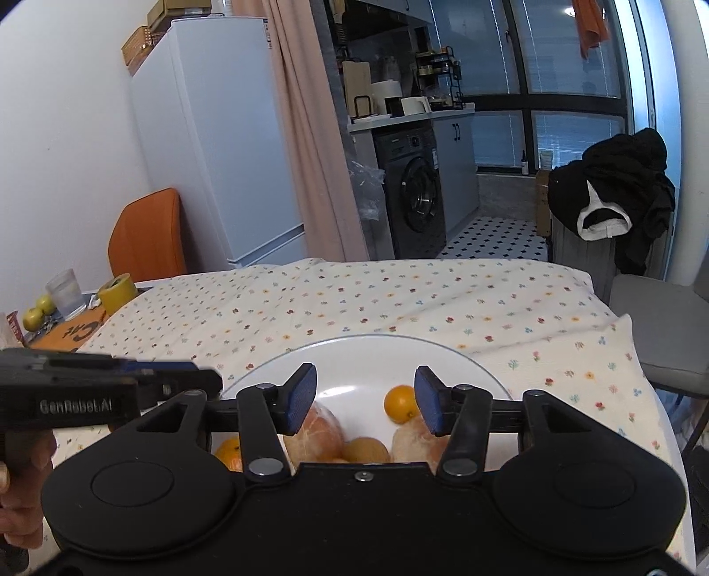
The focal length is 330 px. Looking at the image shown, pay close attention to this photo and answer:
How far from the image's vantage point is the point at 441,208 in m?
2.040

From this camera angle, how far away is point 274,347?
1.058 feet

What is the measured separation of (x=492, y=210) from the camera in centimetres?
251.4

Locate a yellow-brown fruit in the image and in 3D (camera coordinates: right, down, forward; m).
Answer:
(365, 449), at (0.001, 0.089, 0.174)

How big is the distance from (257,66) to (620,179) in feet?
3.986

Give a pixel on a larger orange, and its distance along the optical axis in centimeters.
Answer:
(231, 451), 16.7 centimeters

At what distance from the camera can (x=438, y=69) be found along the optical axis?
2.133 meters

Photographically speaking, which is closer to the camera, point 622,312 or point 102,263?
point 622,312

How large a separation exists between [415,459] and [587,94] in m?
2.627

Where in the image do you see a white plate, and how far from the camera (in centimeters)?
(354, 354), 24.4 centimeters

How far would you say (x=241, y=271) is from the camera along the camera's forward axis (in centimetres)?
52.0

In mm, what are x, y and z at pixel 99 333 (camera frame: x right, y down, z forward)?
(-414, 64, 391)

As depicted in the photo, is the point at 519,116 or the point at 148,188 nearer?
the point at 148,188

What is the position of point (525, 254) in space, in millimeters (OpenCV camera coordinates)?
(1010, -241, 1890)

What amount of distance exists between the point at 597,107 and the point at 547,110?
41.7 cm

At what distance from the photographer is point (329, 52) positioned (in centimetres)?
114.2

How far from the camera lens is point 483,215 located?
2.563 m

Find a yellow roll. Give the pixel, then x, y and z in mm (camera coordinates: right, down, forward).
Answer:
[118, 292], at (-450, -1, 482)

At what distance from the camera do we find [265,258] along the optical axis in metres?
1.121

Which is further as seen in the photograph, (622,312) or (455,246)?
(455,246)

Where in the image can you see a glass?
(66, 294)

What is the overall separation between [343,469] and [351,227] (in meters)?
1.298
